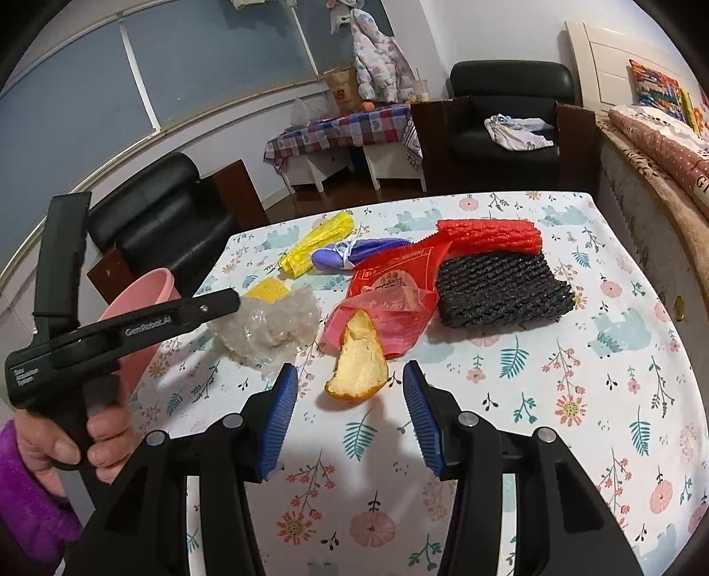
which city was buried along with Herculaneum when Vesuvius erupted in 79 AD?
Pompeii was buried in that eruption.
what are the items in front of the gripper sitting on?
a table with a floral-print cloth
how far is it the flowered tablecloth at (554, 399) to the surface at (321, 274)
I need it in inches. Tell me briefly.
It comes to 9.1 inches.
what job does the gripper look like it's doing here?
picking up litter from the table
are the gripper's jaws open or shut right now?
The jaws are open.
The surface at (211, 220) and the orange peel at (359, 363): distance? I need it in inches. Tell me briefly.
About 51.7 inches.
